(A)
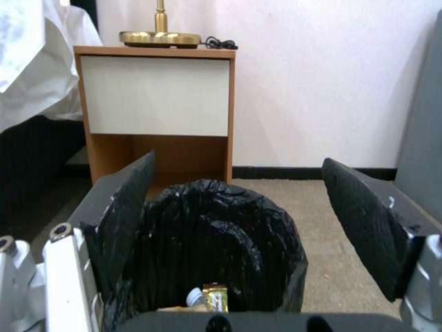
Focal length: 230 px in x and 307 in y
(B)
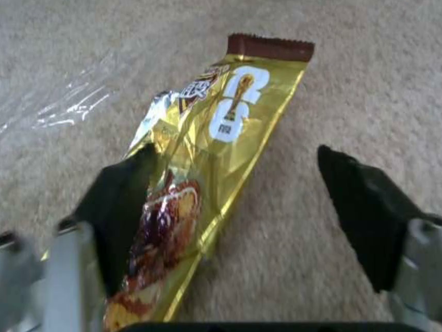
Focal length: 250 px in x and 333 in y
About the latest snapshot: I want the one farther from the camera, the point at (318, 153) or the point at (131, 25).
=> point at (131, 25)
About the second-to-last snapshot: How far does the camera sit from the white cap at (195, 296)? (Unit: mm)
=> 442
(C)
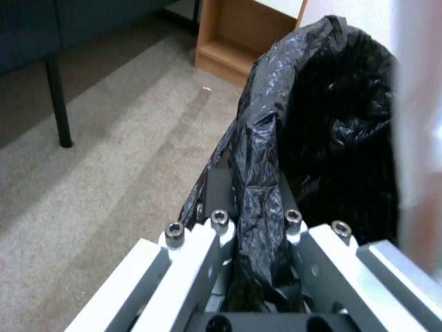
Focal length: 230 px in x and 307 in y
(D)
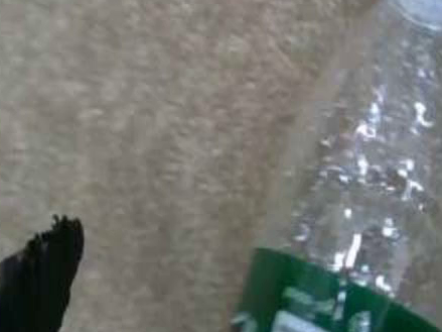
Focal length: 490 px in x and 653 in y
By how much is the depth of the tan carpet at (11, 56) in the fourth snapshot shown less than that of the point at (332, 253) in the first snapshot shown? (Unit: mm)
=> 514
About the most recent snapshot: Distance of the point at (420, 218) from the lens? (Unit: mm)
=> 130
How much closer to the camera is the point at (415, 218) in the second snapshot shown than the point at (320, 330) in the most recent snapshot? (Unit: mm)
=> 41
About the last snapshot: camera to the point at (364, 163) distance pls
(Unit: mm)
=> 136
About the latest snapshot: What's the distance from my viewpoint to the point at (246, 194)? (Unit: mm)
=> 188
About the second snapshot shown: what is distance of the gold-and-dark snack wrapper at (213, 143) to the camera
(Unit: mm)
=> 119
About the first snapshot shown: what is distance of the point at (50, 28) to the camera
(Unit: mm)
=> 395
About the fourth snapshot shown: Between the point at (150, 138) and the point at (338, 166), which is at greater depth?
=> point at (150, 138)
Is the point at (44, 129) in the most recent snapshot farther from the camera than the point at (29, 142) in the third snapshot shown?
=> no
